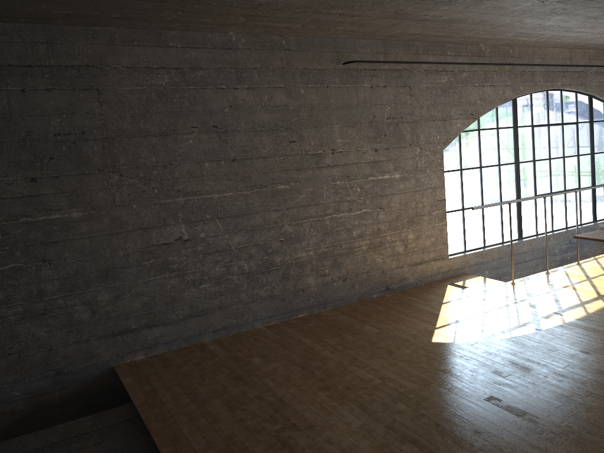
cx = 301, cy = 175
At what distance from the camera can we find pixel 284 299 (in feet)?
15.2

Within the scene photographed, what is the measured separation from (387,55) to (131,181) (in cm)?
275

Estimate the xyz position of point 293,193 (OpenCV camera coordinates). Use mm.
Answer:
(-76, 154, 4649)

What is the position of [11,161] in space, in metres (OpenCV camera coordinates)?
(-1.98, -0.10, 3.55)

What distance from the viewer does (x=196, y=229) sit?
4.21 meters

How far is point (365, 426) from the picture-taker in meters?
2.84

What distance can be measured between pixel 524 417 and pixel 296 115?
289 cm

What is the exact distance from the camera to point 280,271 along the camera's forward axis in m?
4.60

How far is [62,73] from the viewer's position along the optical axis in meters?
3.69

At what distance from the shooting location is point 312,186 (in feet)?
15.6

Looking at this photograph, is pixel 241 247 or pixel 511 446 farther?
pixel 241 247

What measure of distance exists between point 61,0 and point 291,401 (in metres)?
2.79

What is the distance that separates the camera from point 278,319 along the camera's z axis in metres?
4.60

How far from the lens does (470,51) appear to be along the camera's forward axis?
5.72m

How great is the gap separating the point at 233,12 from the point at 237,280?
2.16m

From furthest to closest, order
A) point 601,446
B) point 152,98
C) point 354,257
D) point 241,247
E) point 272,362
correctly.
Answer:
point 354,257 → point 241,247 → point 152,98 → point 272,362 → point 601,446

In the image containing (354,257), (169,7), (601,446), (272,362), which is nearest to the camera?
(601,446)

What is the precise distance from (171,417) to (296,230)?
198cm

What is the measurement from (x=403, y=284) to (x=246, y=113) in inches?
94.3

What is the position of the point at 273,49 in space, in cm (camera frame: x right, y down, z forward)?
(-25, -109, 452)

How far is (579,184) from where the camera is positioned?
22.5 ft

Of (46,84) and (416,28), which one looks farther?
(416,28)

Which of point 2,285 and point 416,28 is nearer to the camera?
point 2,285
